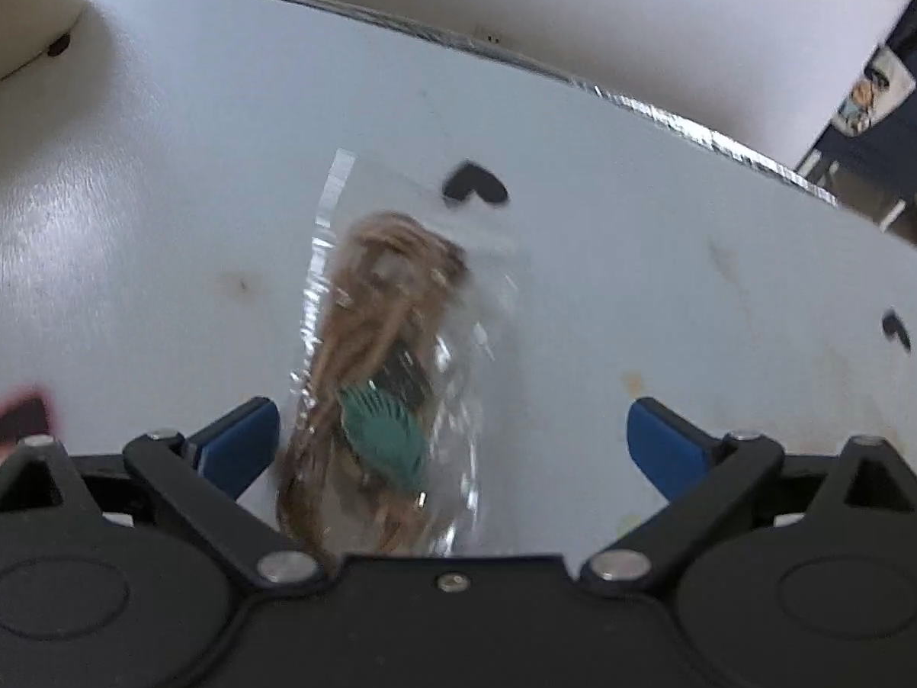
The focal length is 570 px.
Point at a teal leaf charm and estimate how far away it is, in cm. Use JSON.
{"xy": [384, 438], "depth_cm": 13.2}
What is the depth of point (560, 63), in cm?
112.4
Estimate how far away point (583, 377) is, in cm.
19.7
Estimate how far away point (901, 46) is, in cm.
88.9
